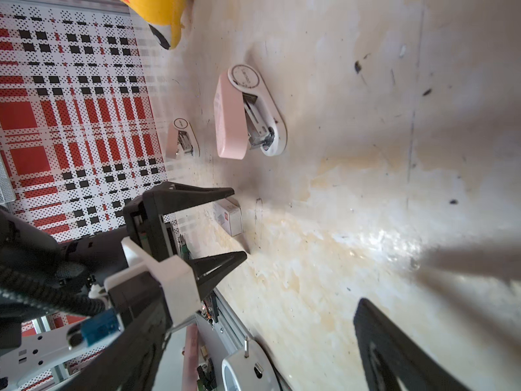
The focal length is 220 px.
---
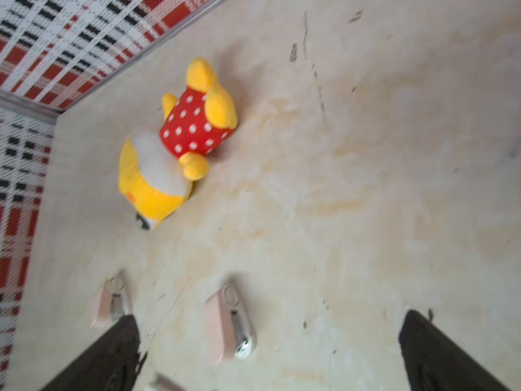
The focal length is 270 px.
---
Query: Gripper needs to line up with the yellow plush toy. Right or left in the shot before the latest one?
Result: left
